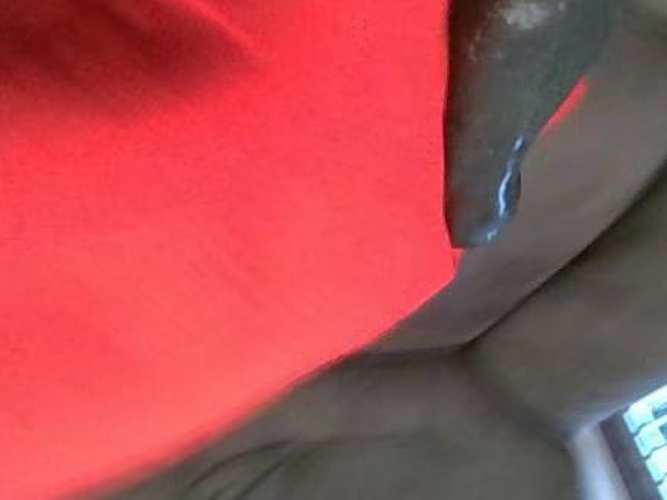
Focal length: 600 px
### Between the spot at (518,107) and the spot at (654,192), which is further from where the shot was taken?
the spot at (654,192)

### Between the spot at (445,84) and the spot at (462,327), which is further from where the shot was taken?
the spot at (462,327)

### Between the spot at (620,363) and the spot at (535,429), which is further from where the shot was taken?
the spot at (535,429)

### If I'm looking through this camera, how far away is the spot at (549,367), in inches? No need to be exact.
36 inches

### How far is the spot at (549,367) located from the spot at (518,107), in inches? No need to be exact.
37 inches

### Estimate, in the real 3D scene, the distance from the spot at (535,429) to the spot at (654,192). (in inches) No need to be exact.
18 inches

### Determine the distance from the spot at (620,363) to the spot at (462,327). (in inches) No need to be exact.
9 inches

